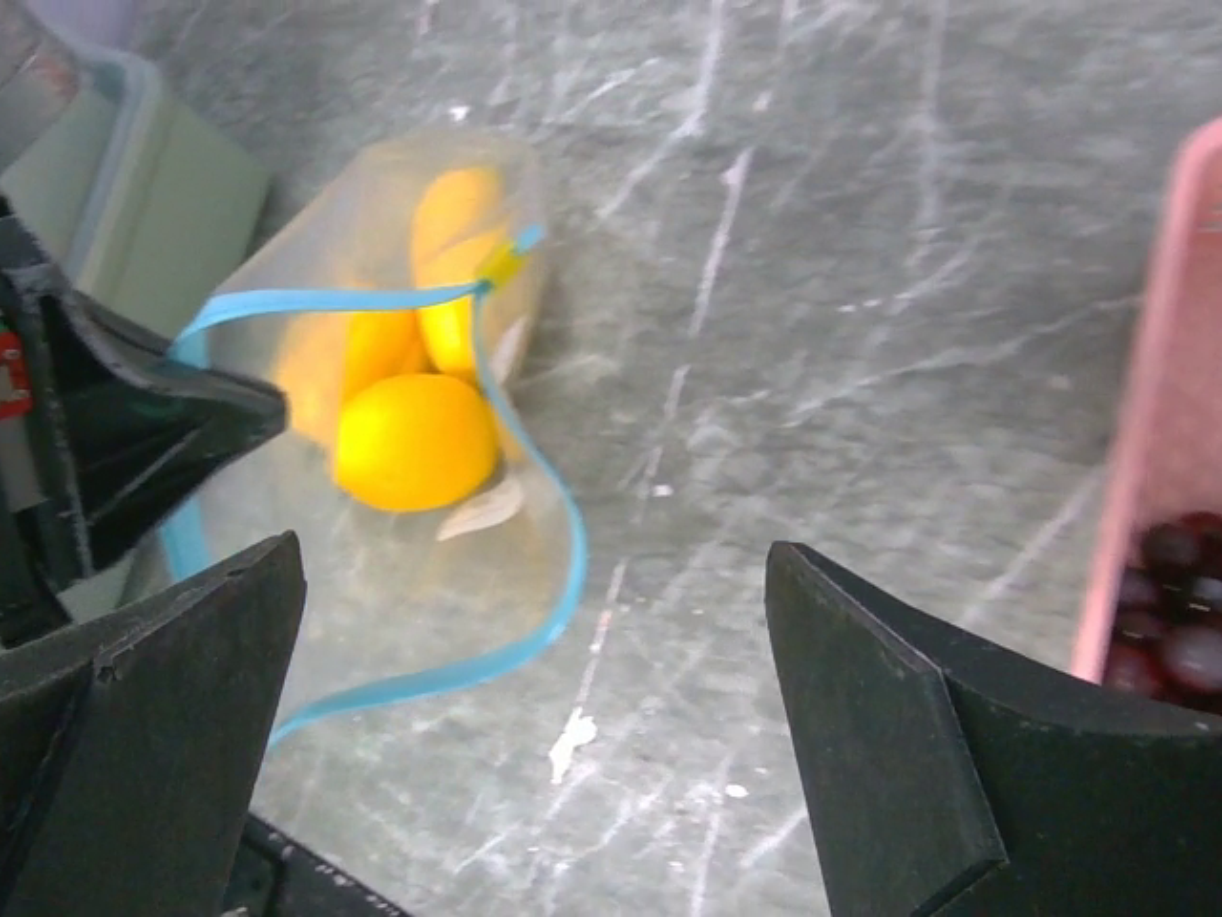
Query: Tell me how wide the yellow lemon at (x=413, y=459) is.
Result: ~7.5 centimeters
Query: Give me the depth of the yellow lemon at (x=413, y=459).
Result: ~39.0 centimeters
